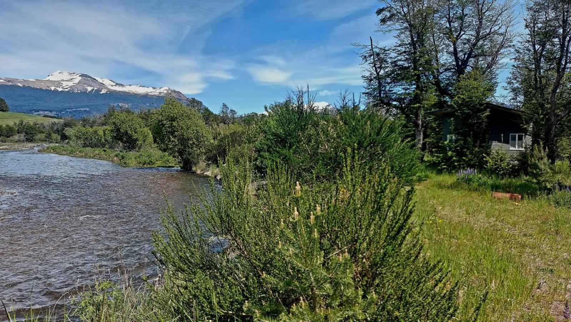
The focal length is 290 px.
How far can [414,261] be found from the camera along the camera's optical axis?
2092 millimetres

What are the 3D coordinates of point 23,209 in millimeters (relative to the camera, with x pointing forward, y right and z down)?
(11234, -10047, 1848)

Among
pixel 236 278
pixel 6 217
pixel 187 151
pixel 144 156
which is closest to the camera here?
pixel 236 278

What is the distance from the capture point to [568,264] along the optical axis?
175 inches

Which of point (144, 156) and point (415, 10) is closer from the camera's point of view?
point (415, 10)

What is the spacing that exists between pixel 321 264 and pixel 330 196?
21.6 inches

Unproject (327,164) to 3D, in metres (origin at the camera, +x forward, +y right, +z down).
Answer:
(5.06, 0.73, 0.07)

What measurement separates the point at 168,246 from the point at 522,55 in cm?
3281

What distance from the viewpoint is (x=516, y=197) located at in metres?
8.66

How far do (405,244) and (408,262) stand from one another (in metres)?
0.33

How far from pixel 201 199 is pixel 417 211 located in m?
6.16

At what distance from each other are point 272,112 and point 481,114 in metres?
10.1

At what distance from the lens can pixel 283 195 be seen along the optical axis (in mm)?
2859

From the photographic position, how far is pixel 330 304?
1.75 metres

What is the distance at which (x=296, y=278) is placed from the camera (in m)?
1.81

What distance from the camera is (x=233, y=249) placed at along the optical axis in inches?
193

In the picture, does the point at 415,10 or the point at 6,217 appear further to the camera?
the point at 415,10

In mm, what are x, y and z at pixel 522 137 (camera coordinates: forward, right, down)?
(18016, 14597, -1427)

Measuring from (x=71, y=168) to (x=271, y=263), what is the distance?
28507mm

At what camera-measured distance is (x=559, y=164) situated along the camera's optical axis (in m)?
8.73

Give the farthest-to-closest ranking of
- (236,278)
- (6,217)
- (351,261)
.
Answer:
(6,217) → (236,278) → (351,261)

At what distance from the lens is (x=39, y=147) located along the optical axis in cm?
5612

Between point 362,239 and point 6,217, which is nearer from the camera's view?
point 362,239
